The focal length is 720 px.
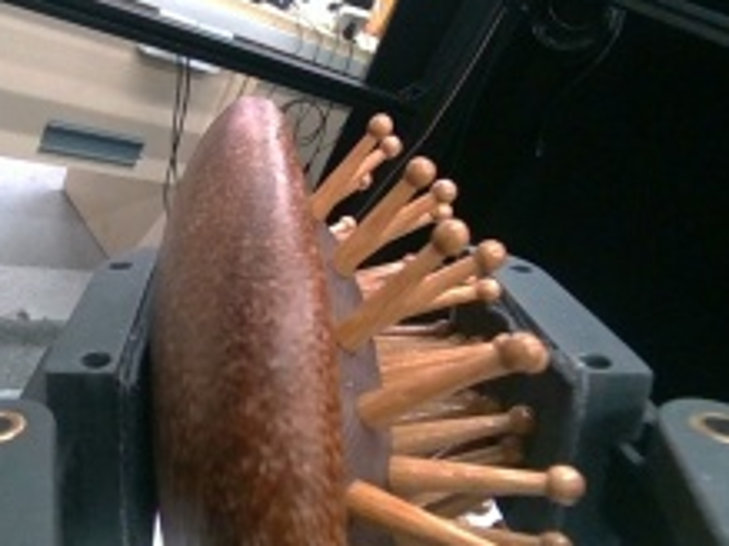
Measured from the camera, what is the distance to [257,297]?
0.071 m

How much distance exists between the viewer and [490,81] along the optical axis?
4.509ft

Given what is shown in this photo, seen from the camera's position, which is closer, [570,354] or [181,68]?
[570,354]

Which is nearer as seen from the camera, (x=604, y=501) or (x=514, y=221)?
(x=604, y=501)

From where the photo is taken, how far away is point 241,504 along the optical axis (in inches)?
2.46

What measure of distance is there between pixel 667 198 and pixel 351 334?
4.279ft

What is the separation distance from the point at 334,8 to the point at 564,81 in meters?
0.553

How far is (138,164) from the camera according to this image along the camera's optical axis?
1.434 metres

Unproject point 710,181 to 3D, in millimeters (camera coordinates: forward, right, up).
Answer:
(1246, 538, 146)

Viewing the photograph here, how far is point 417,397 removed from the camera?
0.087m

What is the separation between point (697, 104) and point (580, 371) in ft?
4.290

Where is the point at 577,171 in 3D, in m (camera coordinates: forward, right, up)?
(1.400, 0.380, 0.187)

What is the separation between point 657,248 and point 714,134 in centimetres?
19.7

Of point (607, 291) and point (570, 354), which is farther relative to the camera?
point (607, 291)

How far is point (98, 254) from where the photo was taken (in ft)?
5.720

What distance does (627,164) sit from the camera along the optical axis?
4.391ft

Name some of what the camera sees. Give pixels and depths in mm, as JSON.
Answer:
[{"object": "hairbrush", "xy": [241, 414], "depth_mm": 65}]

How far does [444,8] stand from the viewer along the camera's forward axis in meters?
1.307
